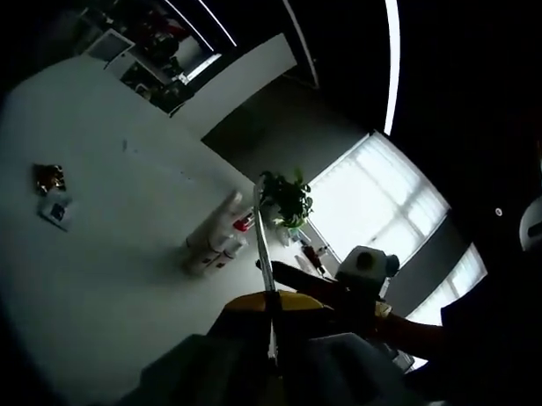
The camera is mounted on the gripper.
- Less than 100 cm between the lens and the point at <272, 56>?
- no
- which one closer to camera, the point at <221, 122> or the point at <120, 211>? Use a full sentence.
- Comparing how far the point at <221, 122> and the point at <120, 211> are from the camera, the nearer is the point at <120, 211>.
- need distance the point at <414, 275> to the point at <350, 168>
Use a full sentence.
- The segment joining the point at <414, 275> and the point at <350, 168> has a length of 182 cm.
